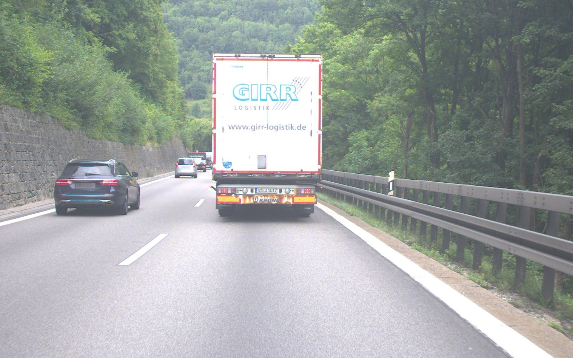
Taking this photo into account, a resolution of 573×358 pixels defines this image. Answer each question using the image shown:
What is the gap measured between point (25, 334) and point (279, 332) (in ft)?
7.15

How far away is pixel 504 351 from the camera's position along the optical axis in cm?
801

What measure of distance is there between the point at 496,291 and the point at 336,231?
8925 mm

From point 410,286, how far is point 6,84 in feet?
67.1

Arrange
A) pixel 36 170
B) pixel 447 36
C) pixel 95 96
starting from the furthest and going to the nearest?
pixel 95 96 → pixel 447 36 → pixel 36 170

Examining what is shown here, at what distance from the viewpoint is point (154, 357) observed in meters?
7.73

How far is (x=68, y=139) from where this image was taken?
39.0 m

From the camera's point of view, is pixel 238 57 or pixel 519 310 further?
pixel 238 57

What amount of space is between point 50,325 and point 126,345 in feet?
4.30

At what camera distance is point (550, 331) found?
9.23 meters

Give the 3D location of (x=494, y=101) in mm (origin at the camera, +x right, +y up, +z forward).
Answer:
(8052, 2806, 39332)

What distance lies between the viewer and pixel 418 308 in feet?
33.9

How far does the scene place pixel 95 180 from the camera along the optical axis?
2499cm

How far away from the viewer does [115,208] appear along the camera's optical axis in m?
25.6

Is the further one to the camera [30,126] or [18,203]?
[30,126]

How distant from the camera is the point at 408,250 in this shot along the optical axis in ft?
56.6

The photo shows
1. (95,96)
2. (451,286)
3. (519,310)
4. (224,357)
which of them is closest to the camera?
(224,357)

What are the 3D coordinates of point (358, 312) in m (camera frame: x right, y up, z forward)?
(0.73, -1.35, 10.13)

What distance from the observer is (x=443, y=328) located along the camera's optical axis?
9199mm

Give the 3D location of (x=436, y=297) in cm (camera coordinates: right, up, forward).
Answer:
(166, -132, 1116)

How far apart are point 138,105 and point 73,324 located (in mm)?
56574

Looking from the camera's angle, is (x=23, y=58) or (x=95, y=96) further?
(x=95, y=96)

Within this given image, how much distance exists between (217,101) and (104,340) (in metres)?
14.9
